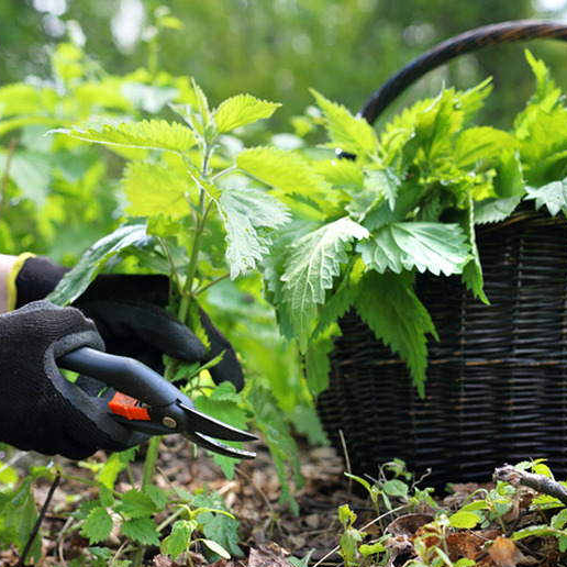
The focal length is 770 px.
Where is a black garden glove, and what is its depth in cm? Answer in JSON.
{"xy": [6, 378], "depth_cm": 53.0}
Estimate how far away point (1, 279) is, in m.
0.66
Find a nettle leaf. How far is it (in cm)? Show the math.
Pixel: (135, 134)
Edge pixels: (53, 131), (196, 139)
Span in the image = sqrt((196 - 53)^2 + (139 - 131)^2) = 143 px
True span ≈ 9.9 cm
Depth = focal length * true span / span in the image = 770 * 9.9 / 143 = 53.3 cm
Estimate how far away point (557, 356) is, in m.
0.60
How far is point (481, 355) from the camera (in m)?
0.61
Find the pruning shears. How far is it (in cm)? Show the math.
Pixel: (154, 402)
Edge pixels: (66, 354), (253, 457)
Span in the image = sqrt((253 - 66)^2 + (457 - 354)^2) = 213 px
True span ≈ 14.5 cm
Depth = focal length * true span / span in the image = 770 * 14.5 / 213 = 52.4 cm
